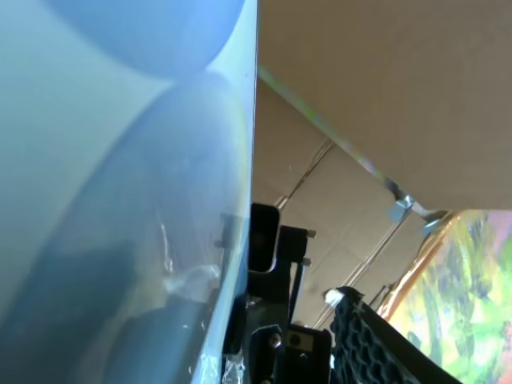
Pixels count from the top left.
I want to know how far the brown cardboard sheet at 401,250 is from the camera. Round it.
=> around 1.04 m
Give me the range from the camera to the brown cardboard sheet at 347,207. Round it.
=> around 1.03 m
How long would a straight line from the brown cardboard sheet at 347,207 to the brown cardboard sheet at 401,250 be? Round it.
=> around 0.21 m
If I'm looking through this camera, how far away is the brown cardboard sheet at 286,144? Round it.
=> around 1.01 m
